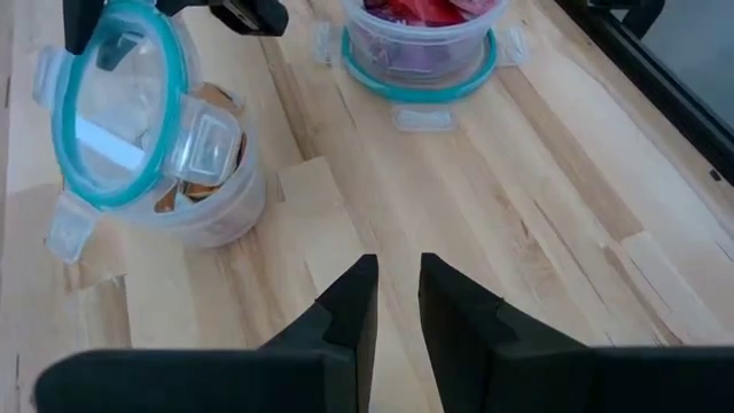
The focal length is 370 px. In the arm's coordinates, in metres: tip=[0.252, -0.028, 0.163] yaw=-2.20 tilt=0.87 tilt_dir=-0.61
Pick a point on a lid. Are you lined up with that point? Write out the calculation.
Lid: pixel (116, 109)
Spot straight below the gripper: (384, 354)
Error right in the image ≈ -0.137 m
Error up in the image ≈ 0.095 m
Image right, in the arm's axes = (cos(yaw), sin(yaw)) = (cos(-2.20), sin(-2.20)) = (-0.589, -0.808)
Image up, in the arm's axes = (-sin(yaw), cos(yaw)) = (0.808, -0.589)
Move = error right × image right + error up × image up = -0.137 × (-0.589, -0.808) + 0.095 × (0.808, -0.589) = (0.157, 0.055) m
Goal = tip + move = (0.252, -0.028) + (0.157, 0.055) = (0.409, 0.027) m
Length of the move = √(0.157² + 0.055²) = 0.166 m
Lined up (within 0.02 m)? 0.166 ≥ 0.02, so no
